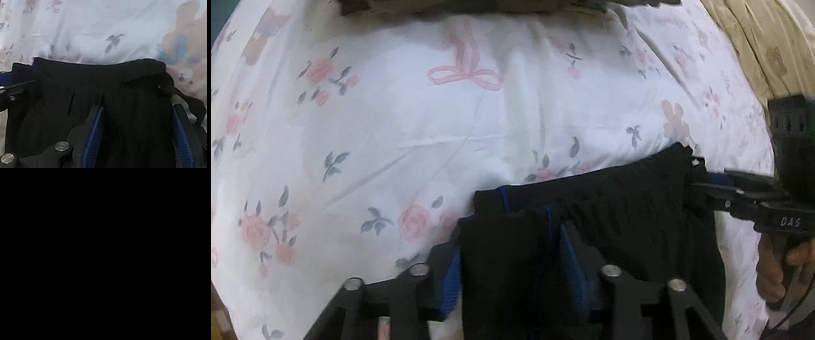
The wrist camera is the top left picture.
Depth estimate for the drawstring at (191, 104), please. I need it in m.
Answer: I'd estimate 0.103m.
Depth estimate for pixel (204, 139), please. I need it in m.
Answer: I'd estimate 0.080m.
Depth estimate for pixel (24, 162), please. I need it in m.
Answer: I'd estimate 0.080m.
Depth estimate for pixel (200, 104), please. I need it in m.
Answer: I'd estimate 0.100m.
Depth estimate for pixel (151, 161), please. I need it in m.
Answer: I'd estimate 0.111m.
